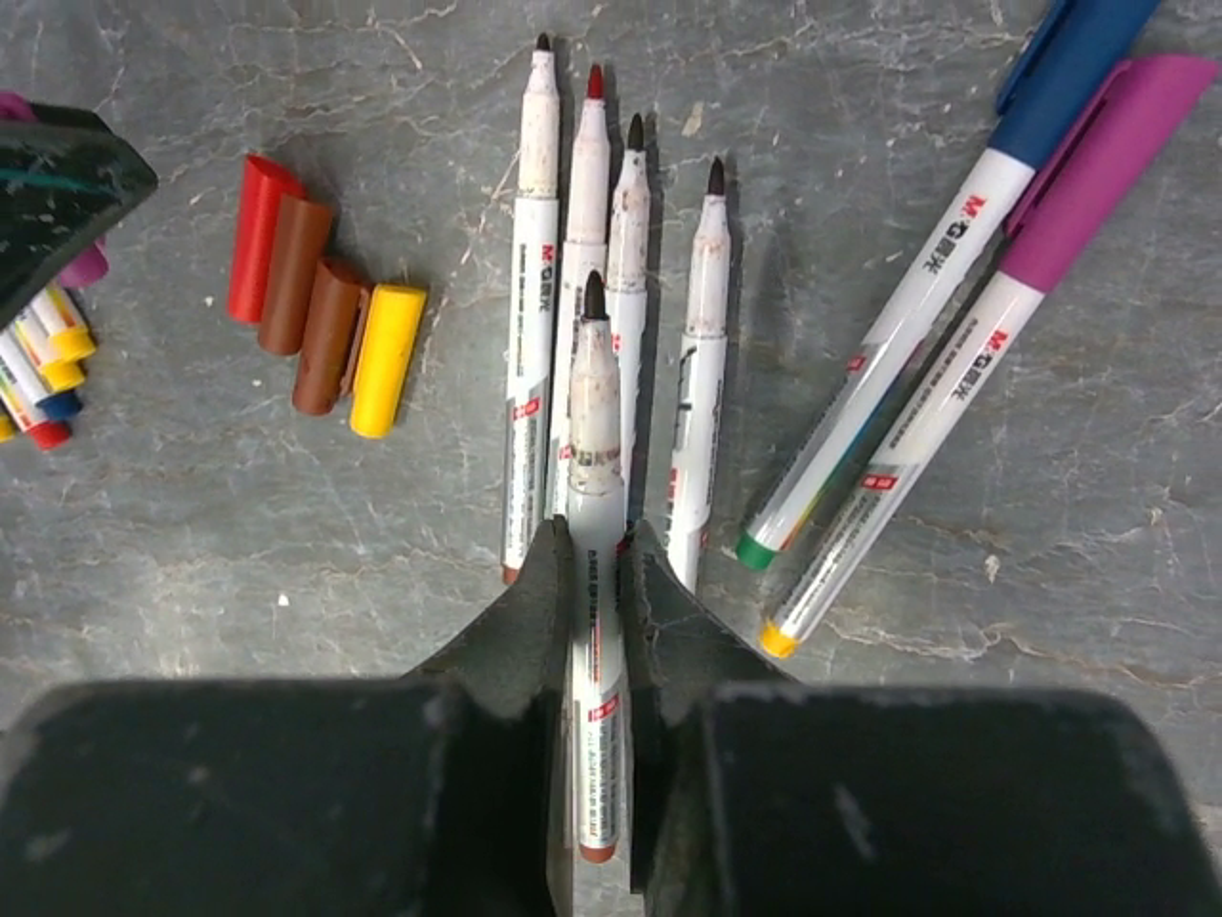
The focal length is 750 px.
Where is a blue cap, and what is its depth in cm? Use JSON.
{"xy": [1083, 37], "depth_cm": 12.4}
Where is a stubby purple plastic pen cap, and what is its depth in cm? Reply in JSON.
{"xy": [1131, 119], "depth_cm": 12.5}
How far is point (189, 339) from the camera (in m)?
0.22
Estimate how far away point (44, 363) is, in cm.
22.3
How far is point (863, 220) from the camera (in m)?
0.15
